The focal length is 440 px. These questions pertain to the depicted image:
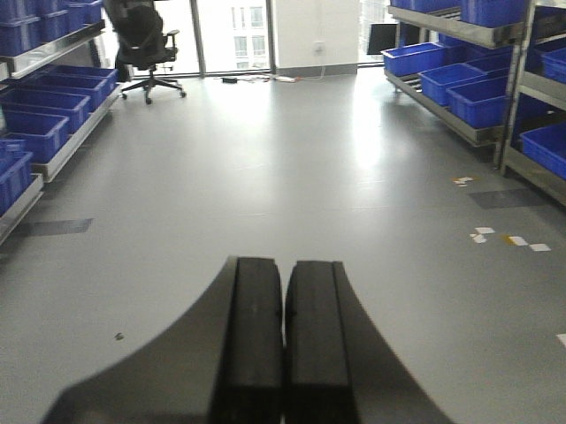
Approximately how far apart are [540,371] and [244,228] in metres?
1.214

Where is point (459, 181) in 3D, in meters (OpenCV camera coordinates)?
(0.984, -0.056, 2.324)

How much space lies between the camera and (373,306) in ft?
4.987

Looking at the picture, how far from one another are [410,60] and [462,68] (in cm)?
62.8

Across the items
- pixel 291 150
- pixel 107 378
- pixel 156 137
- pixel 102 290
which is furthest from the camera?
pixel 156 137

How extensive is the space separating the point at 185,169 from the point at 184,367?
2.631 meters

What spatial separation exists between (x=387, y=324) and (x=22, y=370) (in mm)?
1143

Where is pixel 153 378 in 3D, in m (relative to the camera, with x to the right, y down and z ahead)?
(-0.019, 0.029, 0.069)

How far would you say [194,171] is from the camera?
2.599m

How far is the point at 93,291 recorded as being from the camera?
1651 millimetres

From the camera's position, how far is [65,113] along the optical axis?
8.569 feet

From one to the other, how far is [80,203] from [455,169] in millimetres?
2029

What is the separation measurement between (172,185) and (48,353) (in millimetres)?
1188

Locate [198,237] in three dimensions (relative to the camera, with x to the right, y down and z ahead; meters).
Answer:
(-0.333, 0.202, 1.951)

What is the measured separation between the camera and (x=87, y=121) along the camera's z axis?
112.73 inches

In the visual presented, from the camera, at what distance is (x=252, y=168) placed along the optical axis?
2.616 meters

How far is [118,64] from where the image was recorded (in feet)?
13.563

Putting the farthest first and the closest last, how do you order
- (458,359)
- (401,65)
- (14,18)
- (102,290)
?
(401,65) > (14,18) > (102,290) > (458,359)

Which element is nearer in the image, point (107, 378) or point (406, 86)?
point (107, 378)

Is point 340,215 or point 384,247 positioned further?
point 340,215

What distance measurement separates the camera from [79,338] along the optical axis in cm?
143.6

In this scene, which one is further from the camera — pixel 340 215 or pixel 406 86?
pixel 406 86

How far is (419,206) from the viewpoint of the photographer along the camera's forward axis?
211.3 centimetres
